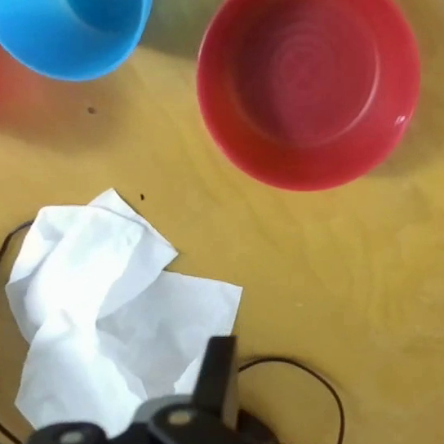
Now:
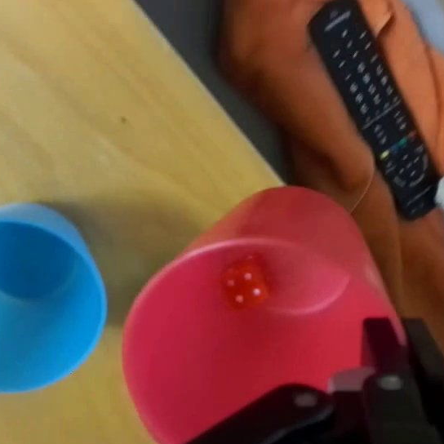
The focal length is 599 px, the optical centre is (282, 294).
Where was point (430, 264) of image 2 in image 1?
out of view
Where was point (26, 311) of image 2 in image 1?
[109, 40]
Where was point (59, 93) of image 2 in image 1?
out of view
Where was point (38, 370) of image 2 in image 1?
[103, 65]
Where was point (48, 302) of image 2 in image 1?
[128, 31]
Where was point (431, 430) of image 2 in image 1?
on the gripper
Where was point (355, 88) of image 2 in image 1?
out of view
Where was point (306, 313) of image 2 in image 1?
out of view
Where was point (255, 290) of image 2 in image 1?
out of view
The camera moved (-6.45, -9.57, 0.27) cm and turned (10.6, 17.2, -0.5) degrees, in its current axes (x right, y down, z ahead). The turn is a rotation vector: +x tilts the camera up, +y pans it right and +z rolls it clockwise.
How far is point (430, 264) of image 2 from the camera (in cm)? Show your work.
In image 1: out of view, so can't triangulate
Depth ≈ 61.7 cm
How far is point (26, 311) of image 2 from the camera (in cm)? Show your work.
In image 1: (109, 40)
Lens distortion: small
Corrected for the turn = (109, 40) rotated by (-10.6, -17.2, 0.5) degrees = (-90, 135)
Shift in y = 135 - 311 = -176 px
Pixels from centre = 135 - 294 = -159 px
Depth = (focal length × move down - pixels from centre × move ahead) / shift = (599 × (-9.57) - (-159) × 0.27) / (-176) = (-5732.43 - (-42.93)) / (-176) = -5689.5 / (-176) = 32.3 cm
